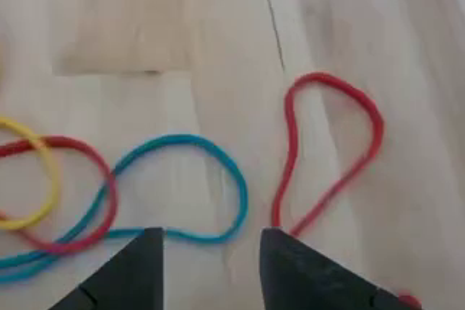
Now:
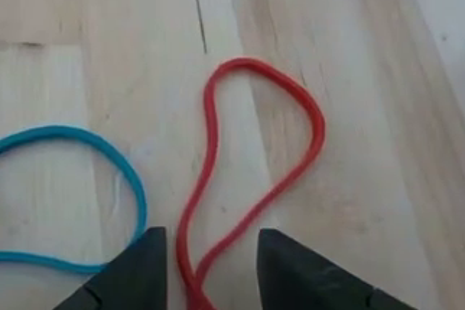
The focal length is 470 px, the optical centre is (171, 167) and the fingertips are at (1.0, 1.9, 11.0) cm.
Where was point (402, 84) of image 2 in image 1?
[448, 86]
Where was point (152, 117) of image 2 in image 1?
[246, 124]
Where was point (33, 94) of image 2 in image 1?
[157, 110]
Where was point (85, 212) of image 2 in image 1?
[202, 198]
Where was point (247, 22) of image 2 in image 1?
[316, 40]
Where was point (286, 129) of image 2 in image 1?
[352, 129]
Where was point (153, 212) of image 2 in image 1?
[252, 197]
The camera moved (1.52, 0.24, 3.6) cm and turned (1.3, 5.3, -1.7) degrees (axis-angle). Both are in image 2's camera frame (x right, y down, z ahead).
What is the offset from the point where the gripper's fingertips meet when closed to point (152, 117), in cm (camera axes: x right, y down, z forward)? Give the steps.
In image 1: (246, 124)
Lens distortion: small
Corrected for the turn = (246, 124) rotated by (-1.3, -5.3, 1.7) degrees = (203, 137)
Parallax in x = 203 - 152 = 51 px
Pixels from centre = 203 - 171 = 32 px
Depth = (focal length · move right - pixels from centre · move ahead) / parallax = (470 · 1.52 - 32 · 3.6) / 51 = (714.4 - 115.2) / 51 = 599.2 / 51 = 11.7 cm
Right of the camera = (x - centre x) · depth / focal length = (152 - 171) · 11.7 / 470 = -0.5 cm
Down from the camera = (y - centre y) · depth / focal length = (117 - 167) · 11.7 / 470 = -1.2 cm
Offset = (right, down, depth) - fingertips = (-0.5, -1.2, 11.7) - (1.0, 1.9, 11.0) = (-1.5, -3.1, 0.7) cm
Between the fingers? no
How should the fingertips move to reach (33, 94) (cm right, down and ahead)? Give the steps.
In image 1: (157, 110)
Lens distortion: small
Corrected for the turn = (157, 110) rotated by (-1.3, -5.3, 1.7) degrees = (115, 119)
Parallax in x = 115 - 33 = 82 px
Pixels from centre = 115 - 171 = -56 px
Depth = (focal length · move right - pixels from centre · move ahead) / parallax = (470 · 1.52 - (-56) · 3.6) / 82 = (714.4 - (-201.6)) / 82 = 916 / 82 = 11.2 cm
Right of the camera = (x - centre x) · depth / focal length = (33 - 171) · 11.2 / 470 = -3.3 cm
Down from the camera = (y - centre y) · depth / focal length = (94 - 167) · 11.2 / 470 = -1.7 cm
Offset = (right, down, depth) - fingertips = (-3.3, -1.7, 11.2) - (1.0, 1.9, 11.0) = (-4.3, -3.6, 0.2) cm
Between the fingers? no
